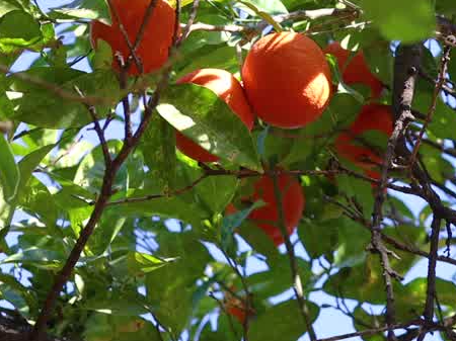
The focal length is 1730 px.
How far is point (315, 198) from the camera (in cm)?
156.8
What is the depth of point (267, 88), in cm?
117.2
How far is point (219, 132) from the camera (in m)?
1.123
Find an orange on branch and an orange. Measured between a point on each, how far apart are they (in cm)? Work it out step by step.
Orange on branch: pixel (226, 96), depth ≈ 118.9 cm
Orange: pixel (288, 79), depth ≈ 116.7 cm
Gap across the image ≈ 4.4 cm
Depth gap = 118.9 − 116.7 = 2.2 cm
Distance = √(gap across the image² + depth gap²) = √(4.4² + 2.2²) = 4.9 cm
